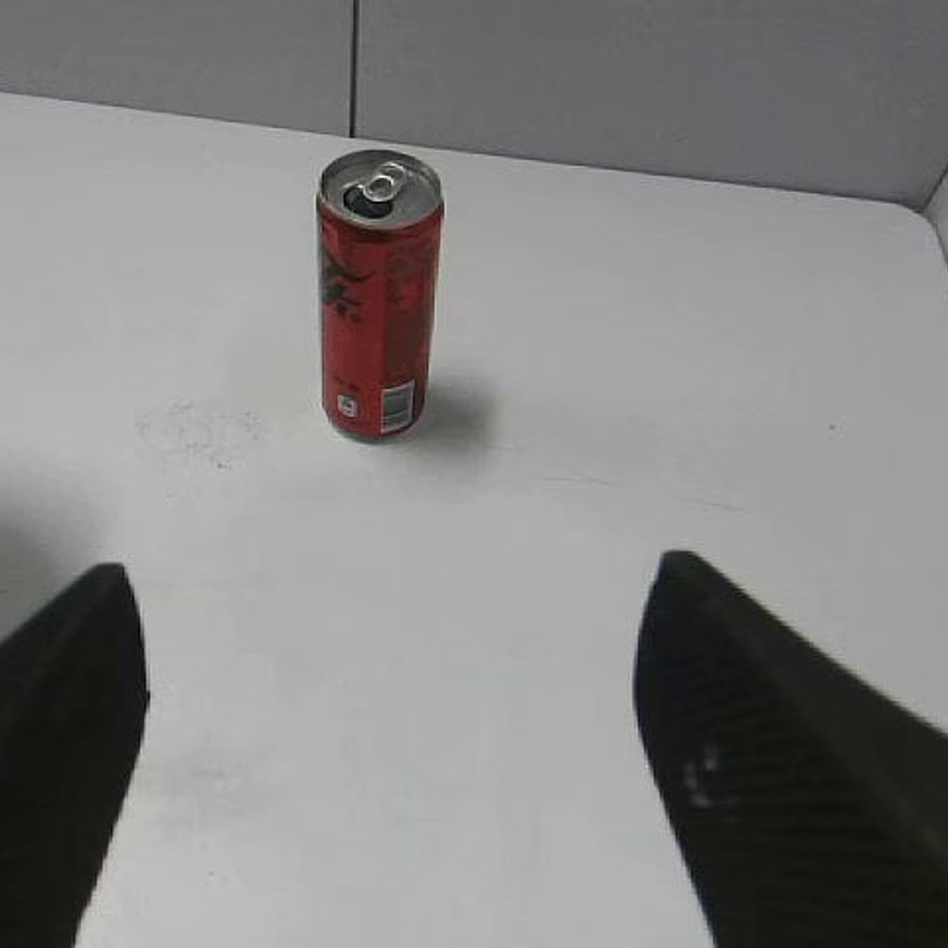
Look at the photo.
aim check on the cola located at 378,299, tolerance 36 millimeters
Write 1 for yes and 0 for no.
=> 0
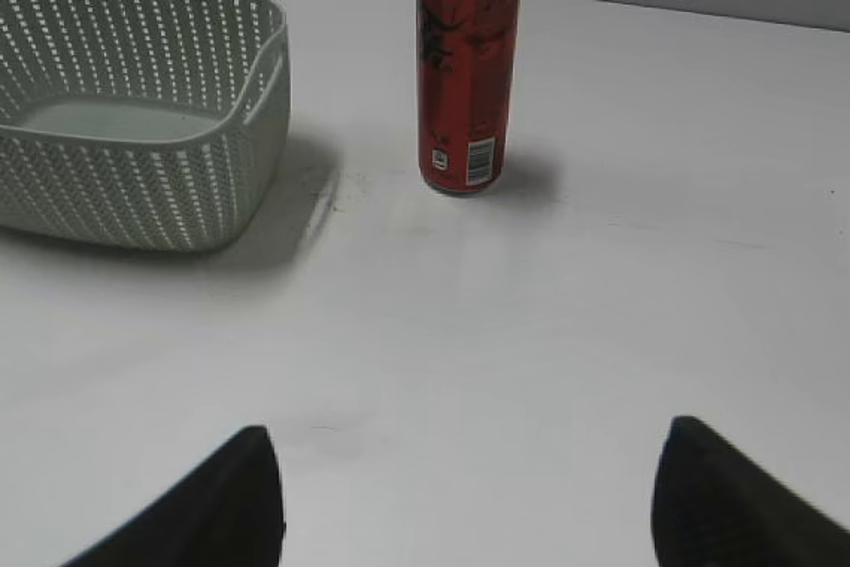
aim check on the cola located at 470,91, tolerance 40 millimeters
Write 1 for yes and 0 for no.
=> 1
